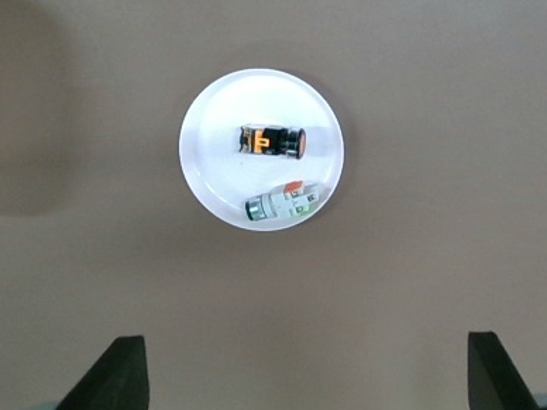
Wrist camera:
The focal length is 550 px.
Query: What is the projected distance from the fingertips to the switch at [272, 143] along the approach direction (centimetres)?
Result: Looks like 42.8 centimetres.
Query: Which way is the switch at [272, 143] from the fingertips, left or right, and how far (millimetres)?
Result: Roughly 60 millimetres left.
